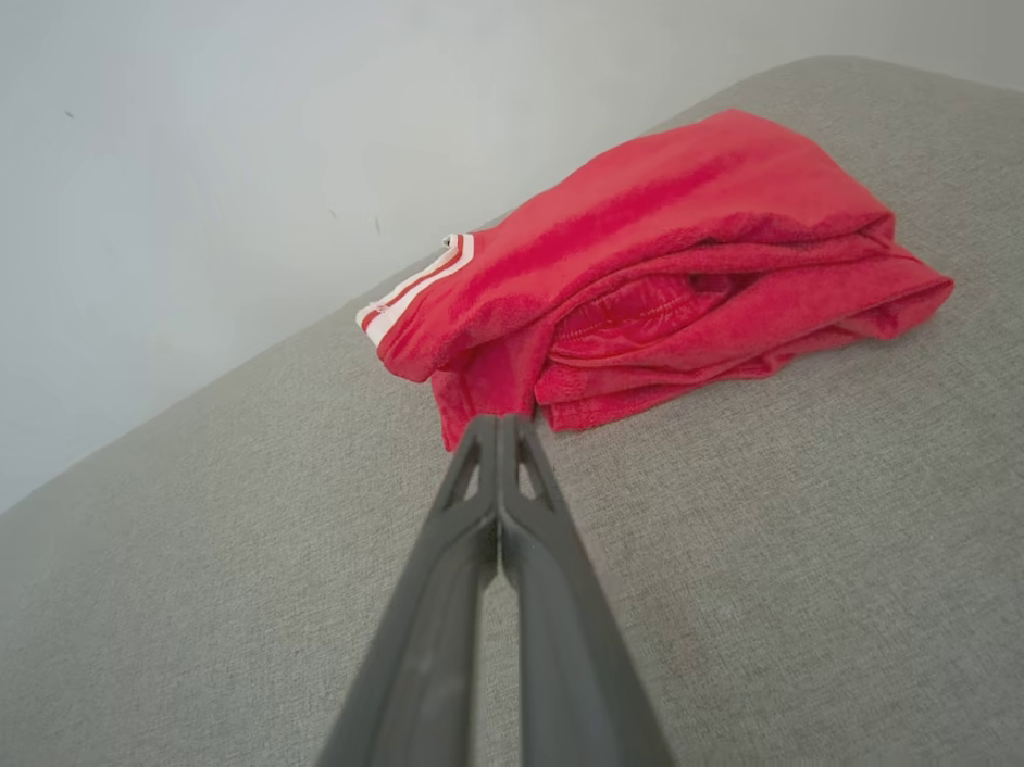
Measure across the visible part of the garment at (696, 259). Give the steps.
Physical size: about 19.6 cm
Endpoints: (378, 358), (880, 202)
Size in pixels = sqrt((880 - 378)^2 + (358 - 202)^2) = 526 px
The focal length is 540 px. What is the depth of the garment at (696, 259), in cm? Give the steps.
Depth = focal length * physical size / size in pixels = 540 * 19.6 / 526 = 20.1 cm
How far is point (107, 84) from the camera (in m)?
0.47
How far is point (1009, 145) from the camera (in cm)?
25.2
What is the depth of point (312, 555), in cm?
25.3
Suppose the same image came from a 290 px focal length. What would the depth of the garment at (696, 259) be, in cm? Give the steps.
Depth = focal length * physical size / size in pixels = 290 * 19.6 / 526 = 10.8 cm
